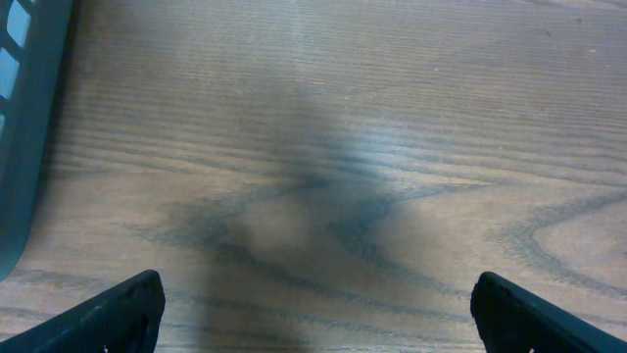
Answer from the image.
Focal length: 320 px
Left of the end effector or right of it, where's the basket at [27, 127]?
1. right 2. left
2. left
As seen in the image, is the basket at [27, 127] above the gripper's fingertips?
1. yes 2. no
1. yes
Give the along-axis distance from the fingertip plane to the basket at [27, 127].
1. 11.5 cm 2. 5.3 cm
1. 11.5 cm
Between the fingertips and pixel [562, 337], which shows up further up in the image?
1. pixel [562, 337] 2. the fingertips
2. the fingertips
